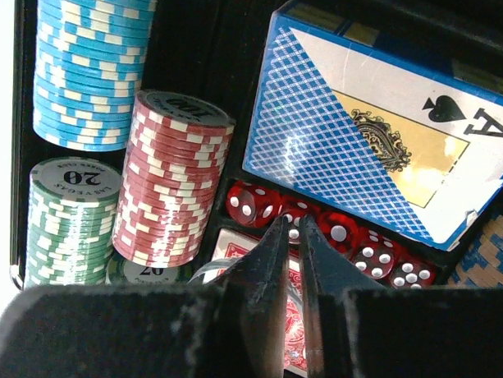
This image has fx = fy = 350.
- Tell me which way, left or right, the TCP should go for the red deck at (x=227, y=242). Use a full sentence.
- For alignment with the red deck at (x=227, y=242), the direction of travel is left.
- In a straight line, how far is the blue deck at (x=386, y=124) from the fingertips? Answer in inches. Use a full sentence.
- Measured at the fingertips, my distance to the blue deck at (x=386, y=124) is 2.3 in.
